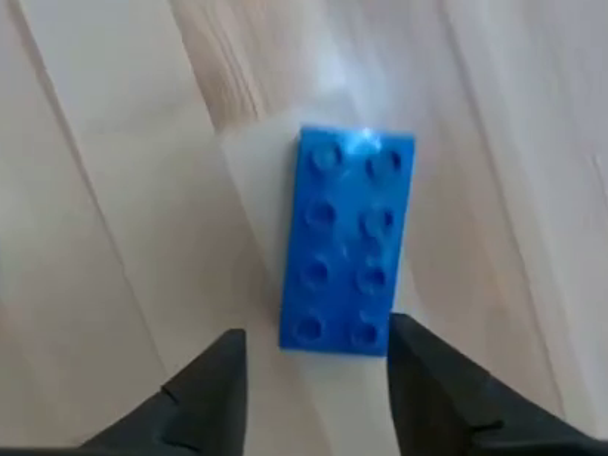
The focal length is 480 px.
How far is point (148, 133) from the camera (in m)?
0.154
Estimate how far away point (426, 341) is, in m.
0.097
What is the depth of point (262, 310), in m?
0.160
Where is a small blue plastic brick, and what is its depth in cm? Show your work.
Location: (354, 163)
Edges: (335, 352), (358, 131)
Apparent span = √((358 − 335)² + (352 − 131)²) = 222 px
Real span ≈ 6.1 cm
Depth = focal length × real span ÷ apparent span = 480 × 6.1 ÷ 222 = 13.2 cm
